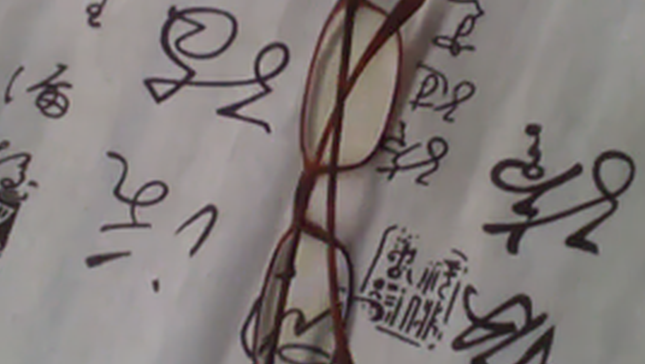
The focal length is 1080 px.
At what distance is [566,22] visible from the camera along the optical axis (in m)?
0.31

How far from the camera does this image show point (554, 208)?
31.6cm

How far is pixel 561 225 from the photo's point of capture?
317 mm

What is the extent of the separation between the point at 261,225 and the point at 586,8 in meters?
0.11

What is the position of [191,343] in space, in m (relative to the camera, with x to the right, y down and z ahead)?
(-0.039, 0.048, 0.325)

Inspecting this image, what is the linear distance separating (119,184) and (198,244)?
0.03m

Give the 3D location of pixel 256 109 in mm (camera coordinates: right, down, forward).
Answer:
(-19, -21, 318)

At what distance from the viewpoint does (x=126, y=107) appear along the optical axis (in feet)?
1.05

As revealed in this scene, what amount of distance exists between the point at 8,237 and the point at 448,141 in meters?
0.13

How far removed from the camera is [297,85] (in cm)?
31.7

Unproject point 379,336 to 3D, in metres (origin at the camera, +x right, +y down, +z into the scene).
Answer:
(0.017, 0.045, 0.322)

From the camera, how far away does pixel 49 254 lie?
12.78 inches

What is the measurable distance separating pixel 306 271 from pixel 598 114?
96 mm

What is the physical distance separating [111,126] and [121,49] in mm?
23

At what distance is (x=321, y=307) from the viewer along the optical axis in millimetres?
322

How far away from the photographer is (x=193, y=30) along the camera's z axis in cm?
31.7

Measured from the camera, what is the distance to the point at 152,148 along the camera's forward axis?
321 mm

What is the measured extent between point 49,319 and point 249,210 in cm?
6.8
